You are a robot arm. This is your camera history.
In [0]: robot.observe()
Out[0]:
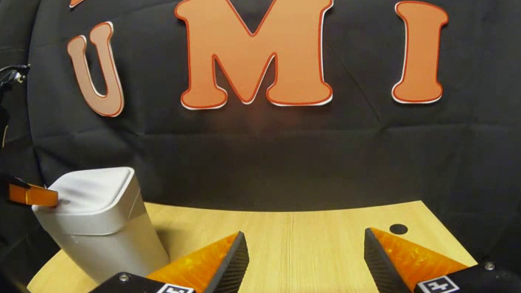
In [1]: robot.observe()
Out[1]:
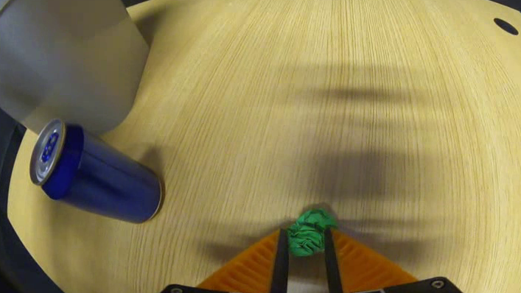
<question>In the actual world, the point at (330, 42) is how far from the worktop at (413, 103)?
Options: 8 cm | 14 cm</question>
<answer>14 cm</answer>
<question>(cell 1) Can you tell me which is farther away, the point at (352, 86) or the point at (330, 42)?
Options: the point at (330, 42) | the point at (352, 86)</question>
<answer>the point at (330, 42)</answer>
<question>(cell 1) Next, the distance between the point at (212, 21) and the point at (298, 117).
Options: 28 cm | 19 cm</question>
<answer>28 cm</answer>
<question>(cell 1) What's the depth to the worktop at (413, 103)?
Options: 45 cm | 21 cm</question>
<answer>21 cm</answer>
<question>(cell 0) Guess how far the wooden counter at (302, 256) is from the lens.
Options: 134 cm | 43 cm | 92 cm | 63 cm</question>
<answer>63 cm</answer>
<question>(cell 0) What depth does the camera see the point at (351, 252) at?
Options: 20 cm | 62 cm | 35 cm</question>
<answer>62 cm</answer>
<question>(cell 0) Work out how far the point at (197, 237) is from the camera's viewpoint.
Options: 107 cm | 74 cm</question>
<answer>74 cm</answer>
